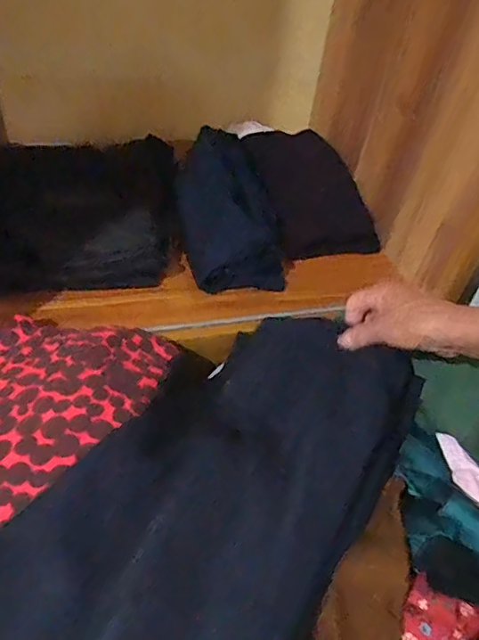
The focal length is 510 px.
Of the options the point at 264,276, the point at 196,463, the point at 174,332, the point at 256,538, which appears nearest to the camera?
the point at 256,538

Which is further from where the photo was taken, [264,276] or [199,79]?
[199,79]

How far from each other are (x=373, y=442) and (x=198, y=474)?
147 mm

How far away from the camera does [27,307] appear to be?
0.587 m

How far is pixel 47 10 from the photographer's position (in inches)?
29.33

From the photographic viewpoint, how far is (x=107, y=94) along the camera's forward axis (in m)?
0.838

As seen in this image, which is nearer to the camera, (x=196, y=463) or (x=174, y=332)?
(x=196, y=463)

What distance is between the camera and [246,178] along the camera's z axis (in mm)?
723

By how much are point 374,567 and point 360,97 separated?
2.149ft

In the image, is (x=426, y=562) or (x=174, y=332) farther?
(x=174, y=332)

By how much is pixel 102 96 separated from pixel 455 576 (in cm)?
82.1

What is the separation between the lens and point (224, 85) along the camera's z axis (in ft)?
2.743

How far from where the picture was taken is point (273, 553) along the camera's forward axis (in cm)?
36.2

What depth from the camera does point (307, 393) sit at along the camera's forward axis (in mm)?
478

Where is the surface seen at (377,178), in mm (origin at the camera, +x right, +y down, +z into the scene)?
(195, -199, 716)

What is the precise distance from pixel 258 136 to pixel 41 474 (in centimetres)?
60.4

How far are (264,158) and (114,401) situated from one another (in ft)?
1.584

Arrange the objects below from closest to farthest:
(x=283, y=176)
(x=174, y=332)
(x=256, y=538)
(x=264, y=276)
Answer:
(x=256, y=538) → (x=174, y=332) → (x=264, y=276) → (x=283, y=176)

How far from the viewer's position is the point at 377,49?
716 millimetres

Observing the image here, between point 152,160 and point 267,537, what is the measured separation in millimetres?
559

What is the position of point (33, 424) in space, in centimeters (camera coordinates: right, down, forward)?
(-17.0, 8.6, 41.9)

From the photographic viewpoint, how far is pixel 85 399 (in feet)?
1.422

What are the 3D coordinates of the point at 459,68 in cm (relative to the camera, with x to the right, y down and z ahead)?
(23.5, -26.9, 54.3)
